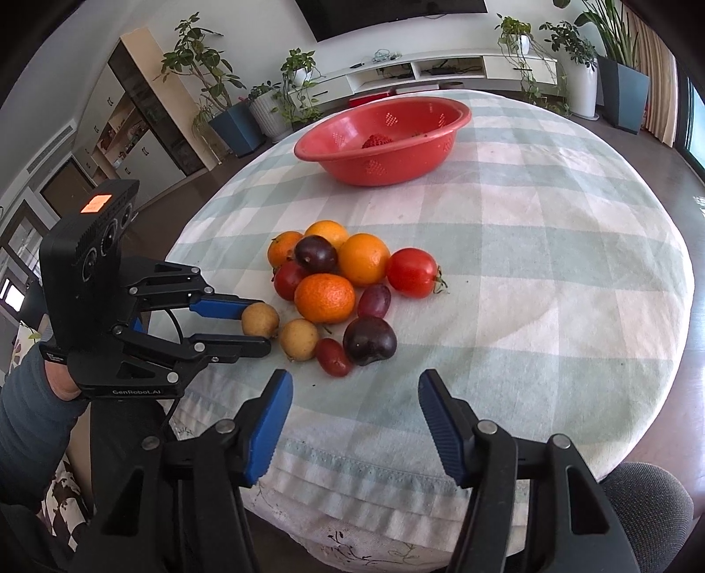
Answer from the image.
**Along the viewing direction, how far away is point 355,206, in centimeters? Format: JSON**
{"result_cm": 25.6}

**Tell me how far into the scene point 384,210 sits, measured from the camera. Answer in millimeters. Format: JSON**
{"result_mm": 237}

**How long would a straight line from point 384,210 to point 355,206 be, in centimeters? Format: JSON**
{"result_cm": 3.5}

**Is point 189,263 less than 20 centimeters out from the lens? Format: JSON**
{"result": false}

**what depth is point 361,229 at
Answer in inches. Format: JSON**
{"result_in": 9.1}

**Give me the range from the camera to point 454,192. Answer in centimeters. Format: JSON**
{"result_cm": 21.9}

